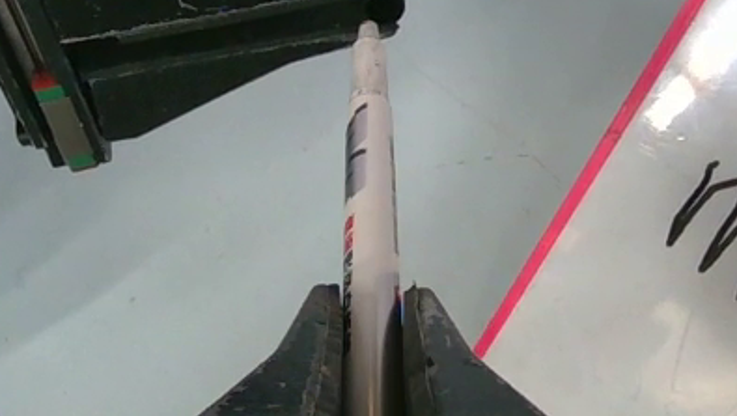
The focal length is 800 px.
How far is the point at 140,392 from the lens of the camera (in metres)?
0.409

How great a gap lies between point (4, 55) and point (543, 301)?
228 mm

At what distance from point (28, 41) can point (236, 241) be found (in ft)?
0.862

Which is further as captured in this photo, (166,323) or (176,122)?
(176,122)

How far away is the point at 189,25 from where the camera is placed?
19.0cm

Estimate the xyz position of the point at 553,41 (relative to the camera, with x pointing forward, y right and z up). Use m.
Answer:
(0.491, 0.113, 0.102)

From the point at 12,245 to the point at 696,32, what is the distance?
37.1 cm

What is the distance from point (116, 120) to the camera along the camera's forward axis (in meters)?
0.205

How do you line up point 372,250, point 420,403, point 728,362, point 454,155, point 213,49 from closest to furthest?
point 420,403, point 372,250, point 213,49, point 728,362, point 454,155

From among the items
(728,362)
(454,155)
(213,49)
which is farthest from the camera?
(454,155)

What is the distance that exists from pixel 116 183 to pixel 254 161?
81mm

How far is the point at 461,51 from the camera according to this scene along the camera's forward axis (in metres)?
0.493

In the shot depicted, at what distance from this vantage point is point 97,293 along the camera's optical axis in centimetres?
43.7

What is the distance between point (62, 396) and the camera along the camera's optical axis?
0.411m

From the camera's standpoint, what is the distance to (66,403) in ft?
1.342

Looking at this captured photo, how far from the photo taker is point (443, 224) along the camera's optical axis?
43.9cm

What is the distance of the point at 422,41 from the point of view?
499 millimetres

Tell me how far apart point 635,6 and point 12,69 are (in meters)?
0.411

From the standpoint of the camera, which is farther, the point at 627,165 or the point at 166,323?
the point at 166,323

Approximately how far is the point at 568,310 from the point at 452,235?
0.117m

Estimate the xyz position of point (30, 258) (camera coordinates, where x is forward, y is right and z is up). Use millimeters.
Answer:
(450, -188, -28)

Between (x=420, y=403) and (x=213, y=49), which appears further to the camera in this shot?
(x=213, y=49)

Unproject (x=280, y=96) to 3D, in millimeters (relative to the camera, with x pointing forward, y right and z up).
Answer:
(488, -53, 68)
